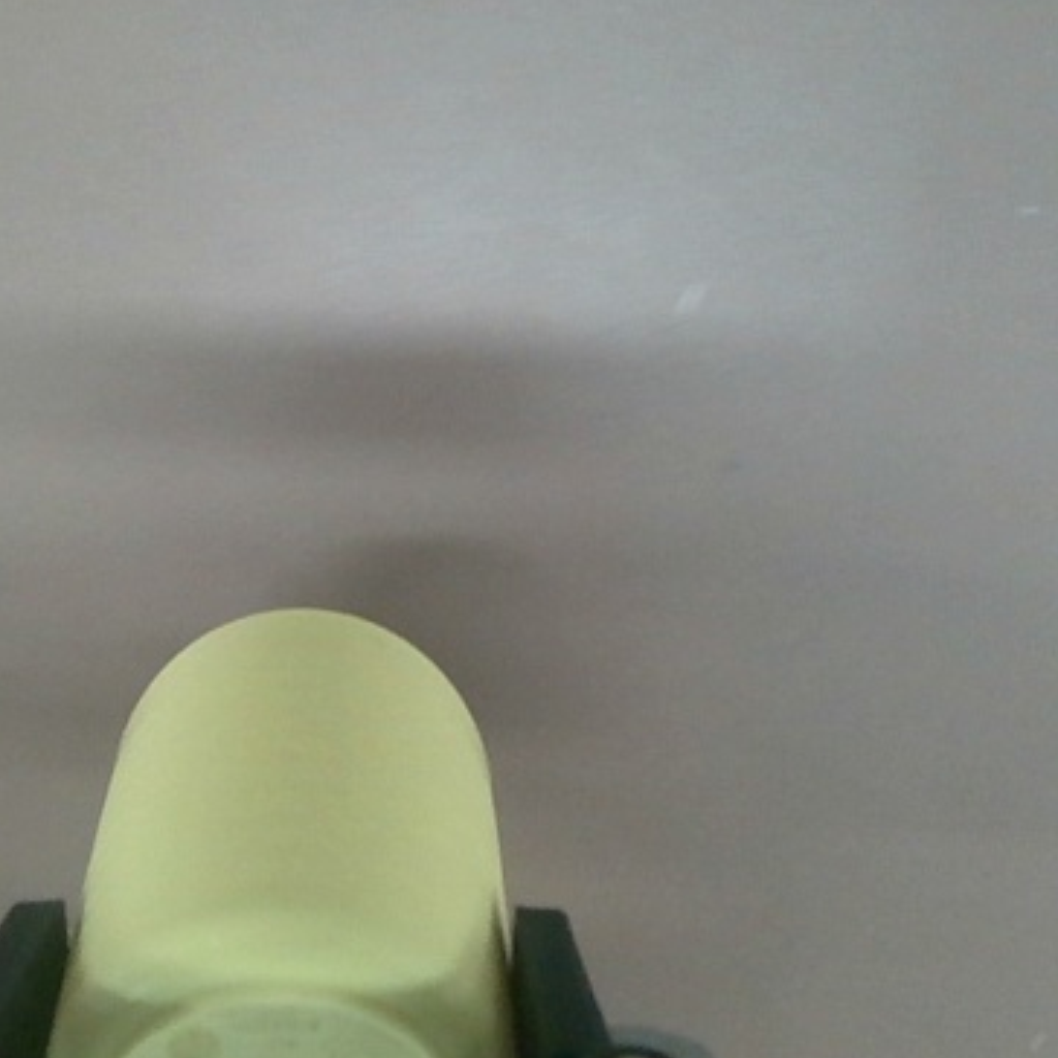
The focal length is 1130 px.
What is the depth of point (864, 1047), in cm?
35.8
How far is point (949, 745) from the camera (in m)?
0.335
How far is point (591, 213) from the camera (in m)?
0.310
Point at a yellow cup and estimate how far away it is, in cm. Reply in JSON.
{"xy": [283, 1047], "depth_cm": 12.2}
